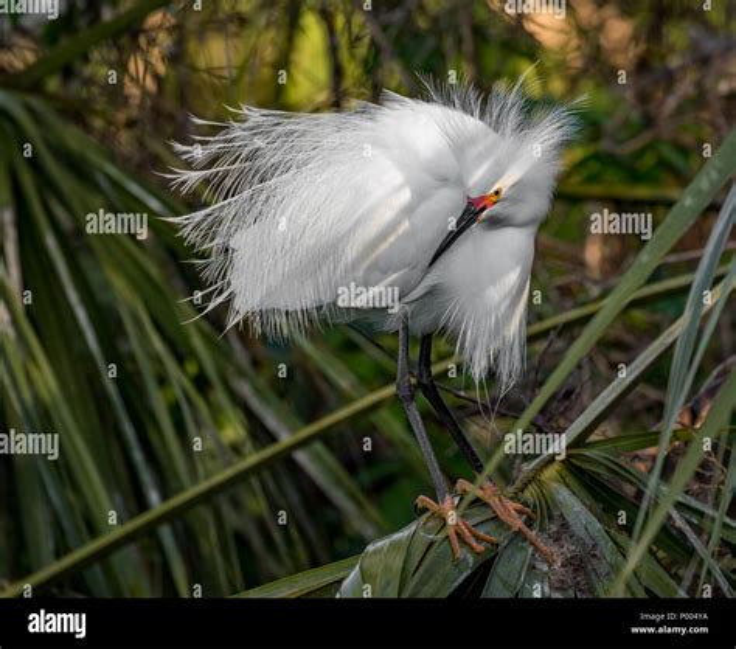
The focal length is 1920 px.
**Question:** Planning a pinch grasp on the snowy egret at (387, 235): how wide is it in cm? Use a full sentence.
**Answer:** From the image, the width of the snowy egret at (387, 235) is estimated at 30 cm.

